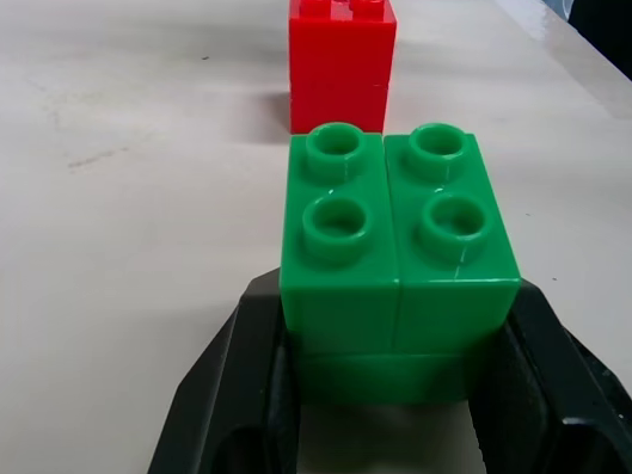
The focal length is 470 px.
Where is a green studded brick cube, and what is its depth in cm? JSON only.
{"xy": [338, 284], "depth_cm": 6.0}
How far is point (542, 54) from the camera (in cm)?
18.1
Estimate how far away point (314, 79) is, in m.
0.12
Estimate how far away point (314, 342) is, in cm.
6.7
